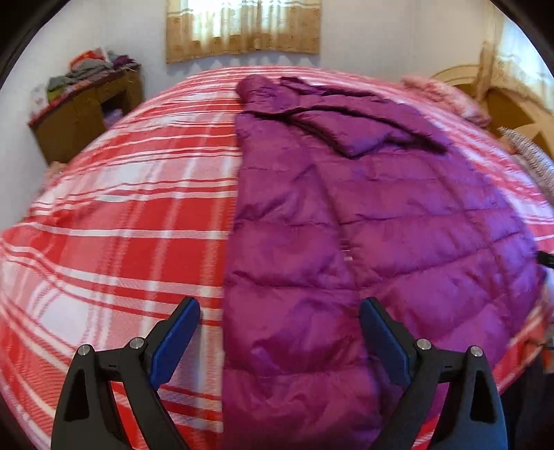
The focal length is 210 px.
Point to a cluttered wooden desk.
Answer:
(86,114)

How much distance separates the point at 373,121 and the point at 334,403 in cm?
29.9

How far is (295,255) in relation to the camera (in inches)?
4.81

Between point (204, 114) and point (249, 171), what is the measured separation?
23.9cm

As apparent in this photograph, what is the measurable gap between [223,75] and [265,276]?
3.115ft

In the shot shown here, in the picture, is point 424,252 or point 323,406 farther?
point 424,252

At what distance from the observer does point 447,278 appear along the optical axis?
0.392ft

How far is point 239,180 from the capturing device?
167mm

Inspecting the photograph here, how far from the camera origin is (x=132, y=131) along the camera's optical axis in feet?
0.926

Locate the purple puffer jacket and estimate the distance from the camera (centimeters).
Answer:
[346,225], 14.4 centimeters

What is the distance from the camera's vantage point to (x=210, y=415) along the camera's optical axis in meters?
0.082

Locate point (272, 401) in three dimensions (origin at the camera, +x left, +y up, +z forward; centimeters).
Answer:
(0.3, -7.6, 7.9)

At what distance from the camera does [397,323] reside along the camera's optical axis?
7.8 centimetres

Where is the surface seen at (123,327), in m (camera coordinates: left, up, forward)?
(0.103, -0.059, 0.104)

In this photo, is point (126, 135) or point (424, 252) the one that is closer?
point (424, 252)

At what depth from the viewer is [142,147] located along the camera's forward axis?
23.3cm

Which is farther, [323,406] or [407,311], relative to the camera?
[407,311]

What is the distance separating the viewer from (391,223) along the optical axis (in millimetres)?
142

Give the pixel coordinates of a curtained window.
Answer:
[242, 27]

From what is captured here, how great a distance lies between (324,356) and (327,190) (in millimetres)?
120
